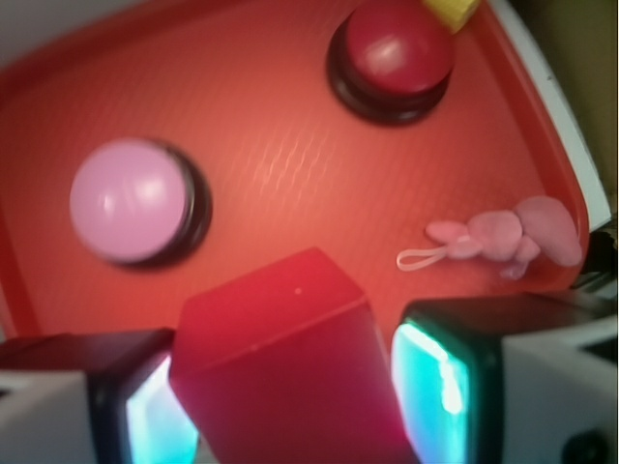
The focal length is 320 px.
Approaching the pink button seen at x=130, y=188 to sweep it apart from the pink plush toy: come at it from the left or right, in camera terms? Right
If this image were projected onto a thin screen and watched from behind the screen, would the pink plush toy appear to the right or left of the pink button seen at x=130, y=188? Left
